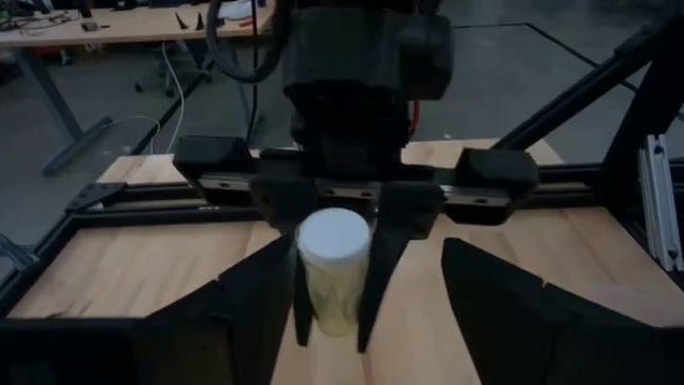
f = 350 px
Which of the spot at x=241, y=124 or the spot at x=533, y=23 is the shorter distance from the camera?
It's the spot at x=241, y=124.
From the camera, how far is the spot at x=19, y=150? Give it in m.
2.45 meters or so.
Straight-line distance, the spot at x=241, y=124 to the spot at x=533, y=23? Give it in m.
Somewhere around 3.69 meters.
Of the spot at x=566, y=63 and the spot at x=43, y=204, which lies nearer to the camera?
The nearer one is the spot at x=43, y=204.
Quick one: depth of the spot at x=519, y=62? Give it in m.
It's roughly 3.16 meters from the lens.
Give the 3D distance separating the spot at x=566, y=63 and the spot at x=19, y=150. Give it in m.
Around 4.43 meters, point to point.
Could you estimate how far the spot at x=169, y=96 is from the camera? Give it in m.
About 3.06 meters.
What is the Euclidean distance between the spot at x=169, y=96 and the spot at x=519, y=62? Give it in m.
3.16 meters or so.
